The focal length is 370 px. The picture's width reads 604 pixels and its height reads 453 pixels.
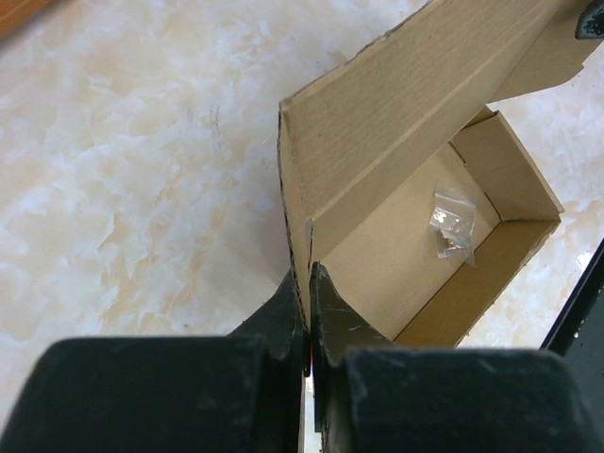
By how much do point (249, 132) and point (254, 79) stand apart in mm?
43

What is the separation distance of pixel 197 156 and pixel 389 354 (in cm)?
25.5

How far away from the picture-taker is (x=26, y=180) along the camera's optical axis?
9.45 inches

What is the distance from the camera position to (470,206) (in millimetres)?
296

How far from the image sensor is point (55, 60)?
0.255 metres

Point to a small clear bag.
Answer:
[451,222]

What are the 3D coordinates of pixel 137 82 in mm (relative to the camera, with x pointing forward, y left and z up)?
(264, 122, 104)

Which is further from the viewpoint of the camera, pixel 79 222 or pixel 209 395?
pixel 79 222

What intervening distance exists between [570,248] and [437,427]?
1.195 feet

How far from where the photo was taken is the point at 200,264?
0.835 ft

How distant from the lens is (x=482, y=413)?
30 millimetres

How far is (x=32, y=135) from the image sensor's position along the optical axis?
0.245 metres

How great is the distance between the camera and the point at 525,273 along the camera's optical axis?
0.306 meters

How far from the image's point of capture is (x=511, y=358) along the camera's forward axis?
0.033 metres

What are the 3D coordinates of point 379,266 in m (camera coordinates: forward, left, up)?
(0.271, -0.053, -0.029)

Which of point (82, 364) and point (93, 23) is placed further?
point (93, 23)

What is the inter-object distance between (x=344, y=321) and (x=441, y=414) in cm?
5.9

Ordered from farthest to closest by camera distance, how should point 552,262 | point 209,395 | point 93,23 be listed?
point 552,262 > point 93,23 > point 209,395
